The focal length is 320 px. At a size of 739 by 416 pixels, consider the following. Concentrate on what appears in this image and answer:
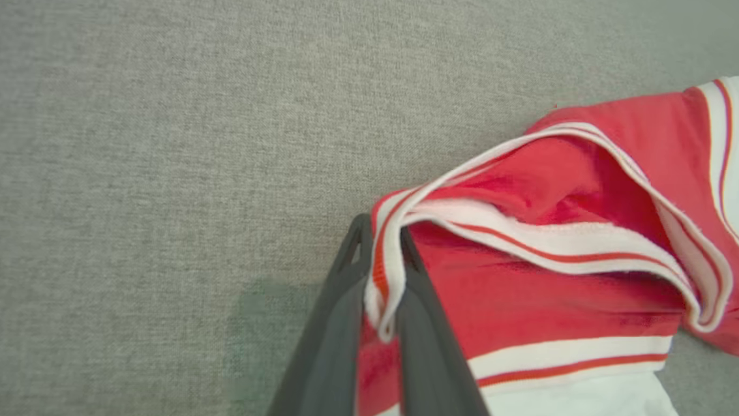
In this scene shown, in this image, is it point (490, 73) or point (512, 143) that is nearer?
point (512, 143)

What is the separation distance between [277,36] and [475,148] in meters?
0.107

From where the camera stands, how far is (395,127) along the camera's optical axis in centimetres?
14.7

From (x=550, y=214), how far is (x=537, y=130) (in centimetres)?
3.9

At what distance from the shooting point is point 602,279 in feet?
0.478

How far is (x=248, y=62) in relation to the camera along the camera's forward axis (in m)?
0.136

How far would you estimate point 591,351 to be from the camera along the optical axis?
5.44 inches

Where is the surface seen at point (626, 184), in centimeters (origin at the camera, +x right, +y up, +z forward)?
(12.1, 1.1, 14.8)

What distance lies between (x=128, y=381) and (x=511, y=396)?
138 mm

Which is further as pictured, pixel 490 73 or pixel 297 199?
pixel 490 73

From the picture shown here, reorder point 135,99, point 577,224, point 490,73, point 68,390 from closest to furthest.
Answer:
point 68,390
point 135,99
point 577,224
point 490,73

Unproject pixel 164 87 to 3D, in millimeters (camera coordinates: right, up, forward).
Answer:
(-81, 48, 123)

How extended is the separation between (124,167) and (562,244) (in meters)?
0.178

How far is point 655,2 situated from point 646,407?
1.130ft

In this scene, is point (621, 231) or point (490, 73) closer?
point (621, 231)

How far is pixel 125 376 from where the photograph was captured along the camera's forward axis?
0.098 meters

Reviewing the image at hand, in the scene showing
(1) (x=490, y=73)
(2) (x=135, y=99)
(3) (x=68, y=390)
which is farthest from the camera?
(1) (x=490, y=73)

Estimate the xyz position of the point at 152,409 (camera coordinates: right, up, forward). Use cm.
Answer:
(-6.9, -6.5, 9.8)

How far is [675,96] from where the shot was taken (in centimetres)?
18.4

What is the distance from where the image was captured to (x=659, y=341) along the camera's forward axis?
0.149 metres

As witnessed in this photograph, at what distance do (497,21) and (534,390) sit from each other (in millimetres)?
199

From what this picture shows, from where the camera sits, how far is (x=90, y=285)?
0.101 m

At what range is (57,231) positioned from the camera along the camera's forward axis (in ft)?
0.334
